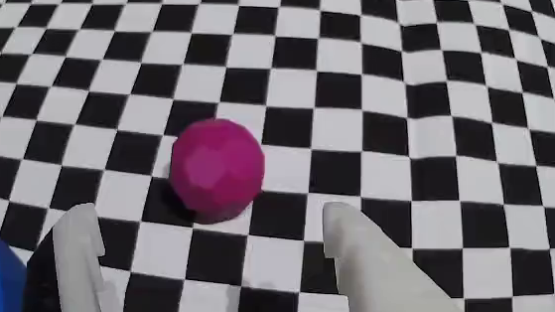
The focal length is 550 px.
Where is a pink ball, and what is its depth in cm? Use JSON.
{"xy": [217, 167], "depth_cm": 17.5}
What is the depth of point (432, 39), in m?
0.254
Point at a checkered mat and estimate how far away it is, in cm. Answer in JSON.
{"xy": [337, 41], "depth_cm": 25.1}
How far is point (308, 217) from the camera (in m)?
0.198
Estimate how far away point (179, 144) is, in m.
0.183
